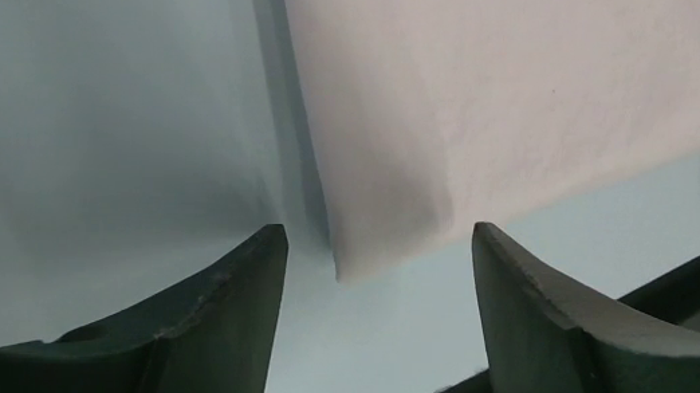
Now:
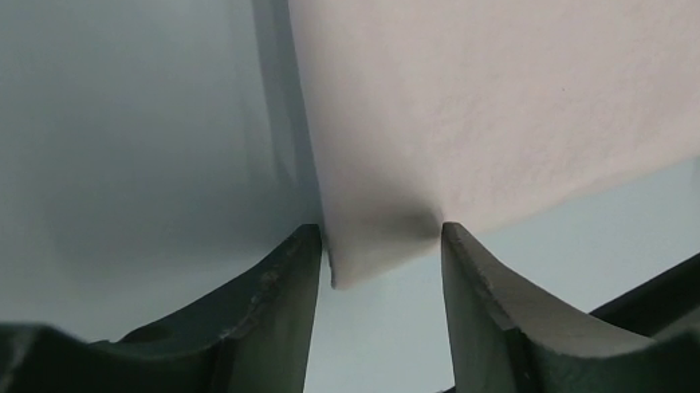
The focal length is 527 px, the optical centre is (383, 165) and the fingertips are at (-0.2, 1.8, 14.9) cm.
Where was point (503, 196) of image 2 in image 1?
[499, 193]
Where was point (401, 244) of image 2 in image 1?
[408, 240]
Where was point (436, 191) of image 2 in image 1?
[434, 187]
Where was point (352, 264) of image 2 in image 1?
[357, 259]
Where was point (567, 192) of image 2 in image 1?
[566, 191]
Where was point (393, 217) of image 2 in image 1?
[396, 215]
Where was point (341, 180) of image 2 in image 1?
[345, 181]
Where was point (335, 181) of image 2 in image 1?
[339, 177]
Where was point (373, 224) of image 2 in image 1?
[379, 220]
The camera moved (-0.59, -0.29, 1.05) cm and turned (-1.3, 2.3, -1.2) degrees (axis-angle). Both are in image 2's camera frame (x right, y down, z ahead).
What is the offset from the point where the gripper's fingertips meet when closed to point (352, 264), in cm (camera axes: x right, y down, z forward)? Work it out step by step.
Match in image 1: (357, 259)
Lens distortion: small
Corrected for the turn = (357, 259) rotated by (1.3, -2.3, 1.2) degrees = (334, 246)
Shift in x = 334 - 352 = -18 px
Pixels from centre = 334 - 383 = -49 px
Depth = (focal length * move right - pixels from centre * move ahead) / shift = (527 * (-0.59) - (-49) * 1.05) / (-18) = (-310.93 - (-51.45)) / (-18) = -259.48 / (-18) = 14.4 cm
Right of the camera = (x - centre x) * depth / focal length = (352 - 383) * 14.4 / 527 = -0.8 cm
Down from the camera = (y - centre y) * depth / focal length = (264 - 165) * 14.4 / 527 = 2.7 cm
Offset = (right, down, depth) - fingertips = (-0.8, 2.7, 14.4) - (-0.2, 1.8, 14.9) = (-0.6, 0.9, -0.5) cm
Would the fingertips close on that exact spot? yes
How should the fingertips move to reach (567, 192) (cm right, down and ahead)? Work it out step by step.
Match in image 1: (566, 191)
Lens distortion: small
Corrected for the turn = (566, 191) rotated by (1.3, -2.3, 1.2) degrees = (542, 182)
Shift in x = 542 - 567 = -25 px
Pixels from centre = 542 - 383 = 159 px
Depth = (focal length * move right - pixels from centre * move ahead) / shift = (527 * (-0.59) - 159 * 1.05) / (-25) = (-310.93 - 166.95) / (-25) = -477.88 / (-25) = 19.1 cm
Right of the camera = (x - centre x) * depth / focal length = (567 - 383) * 19.1 / 527 = 6.7 cm
Down from the camera = (y - centre y) * depth / focal length = (192 - 165) * 19.1 / 527 = 1.0 cm
Offset = (right, down, depth) - fingertips = (6.7, 1.0, 19.1) - (-0.2, 1.8, 14.9) = (6.9, -0.8, 4.2) cm
Would the fingertips close on that exact spot? no
